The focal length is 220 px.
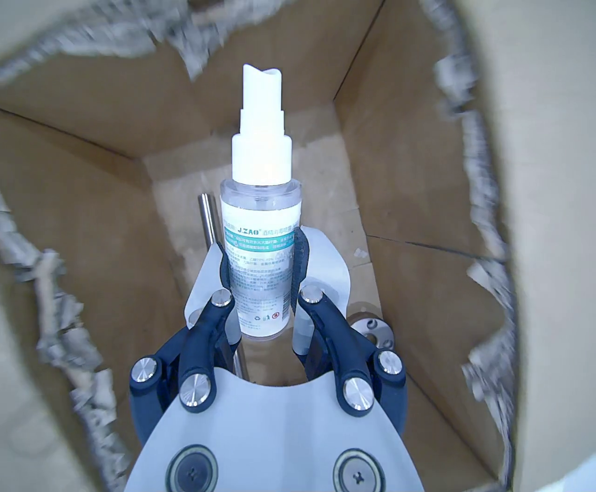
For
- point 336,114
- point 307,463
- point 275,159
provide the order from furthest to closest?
1. point 336,114
2. point 275,159
3. point 307,463

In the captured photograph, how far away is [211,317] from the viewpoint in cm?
8.2

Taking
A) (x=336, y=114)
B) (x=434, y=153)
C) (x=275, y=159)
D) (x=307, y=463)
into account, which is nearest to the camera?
(x=307, y=463)

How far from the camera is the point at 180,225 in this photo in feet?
0.786

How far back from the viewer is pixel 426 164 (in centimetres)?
12.4

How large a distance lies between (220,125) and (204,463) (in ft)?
0.741

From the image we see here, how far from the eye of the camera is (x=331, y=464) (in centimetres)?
6.3

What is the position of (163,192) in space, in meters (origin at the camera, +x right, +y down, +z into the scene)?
(-0.126, -0.047, 0.234)

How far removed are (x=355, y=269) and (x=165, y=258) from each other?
0.672ft

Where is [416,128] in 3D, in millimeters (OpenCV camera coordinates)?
(75, -62, 122)

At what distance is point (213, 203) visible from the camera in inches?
9.17

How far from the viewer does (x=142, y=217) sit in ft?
0.708

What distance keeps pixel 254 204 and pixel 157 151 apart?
189mm

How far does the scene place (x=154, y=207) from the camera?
0.232 metres

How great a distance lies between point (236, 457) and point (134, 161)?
0.251 metres

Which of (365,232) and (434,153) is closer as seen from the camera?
(434,153)

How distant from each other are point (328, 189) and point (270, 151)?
15.9 centimetres

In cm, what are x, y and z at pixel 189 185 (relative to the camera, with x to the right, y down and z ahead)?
(-9.9, -5.5, 23.5)

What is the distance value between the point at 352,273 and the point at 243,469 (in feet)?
0.687

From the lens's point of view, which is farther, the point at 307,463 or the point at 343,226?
the point at 343,226

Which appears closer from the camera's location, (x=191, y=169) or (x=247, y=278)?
(x=247, y=278)

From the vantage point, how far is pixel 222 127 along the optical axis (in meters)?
0.213

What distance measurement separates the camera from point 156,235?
23.0 centimetres
